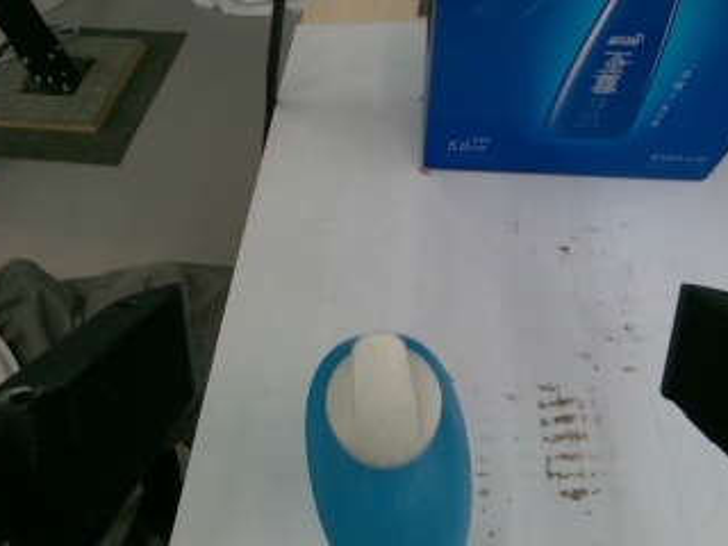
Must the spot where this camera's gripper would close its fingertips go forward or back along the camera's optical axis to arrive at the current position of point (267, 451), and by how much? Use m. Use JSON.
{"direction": "forward", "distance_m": 0.200}

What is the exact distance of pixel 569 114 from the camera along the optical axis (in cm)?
36.5

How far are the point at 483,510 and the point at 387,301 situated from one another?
151 millimetres

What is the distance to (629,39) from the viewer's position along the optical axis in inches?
12.23

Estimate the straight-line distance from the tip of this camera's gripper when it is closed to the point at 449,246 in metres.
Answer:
0.282

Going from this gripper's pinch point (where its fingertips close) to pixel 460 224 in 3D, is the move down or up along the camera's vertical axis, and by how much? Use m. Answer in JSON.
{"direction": "up", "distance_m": 0.048}

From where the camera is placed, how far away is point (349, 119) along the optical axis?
1.534ft

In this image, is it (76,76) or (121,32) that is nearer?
(76,76)

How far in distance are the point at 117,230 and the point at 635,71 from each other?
1184 millimetres

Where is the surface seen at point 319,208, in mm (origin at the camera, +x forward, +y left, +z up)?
(413, 37, 54)

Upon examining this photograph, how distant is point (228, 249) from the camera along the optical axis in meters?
1.178

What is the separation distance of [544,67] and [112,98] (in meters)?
1.434

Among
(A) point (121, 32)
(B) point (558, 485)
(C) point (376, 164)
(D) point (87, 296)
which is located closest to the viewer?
(B) point (558, 485)

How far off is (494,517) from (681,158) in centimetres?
31.7

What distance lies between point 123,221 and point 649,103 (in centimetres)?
118.5

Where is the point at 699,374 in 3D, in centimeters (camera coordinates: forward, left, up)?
(8.5, -5.9, -1.8)

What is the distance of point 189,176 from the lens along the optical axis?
4.245 ft

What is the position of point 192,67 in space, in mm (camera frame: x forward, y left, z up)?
(1520, 523, 629)

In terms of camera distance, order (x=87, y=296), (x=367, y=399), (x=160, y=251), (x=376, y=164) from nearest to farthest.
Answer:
(x=367, y=399) < (x=376, y=164) < (x=87, y=296) < (x=160, y=251)

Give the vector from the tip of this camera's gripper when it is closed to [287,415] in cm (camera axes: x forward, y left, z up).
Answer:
(21.1, 6.2, -8.4)

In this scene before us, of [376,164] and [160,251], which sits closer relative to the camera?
[376,164]

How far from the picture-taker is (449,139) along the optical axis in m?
0.398

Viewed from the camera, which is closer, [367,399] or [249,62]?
[367,399]

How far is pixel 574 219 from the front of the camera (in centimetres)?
39.6

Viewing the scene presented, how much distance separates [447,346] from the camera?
1.127ft

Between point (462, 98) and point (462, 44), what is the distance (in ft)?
0.146

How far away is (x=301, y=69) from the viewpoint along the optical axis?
50.9 centimetres
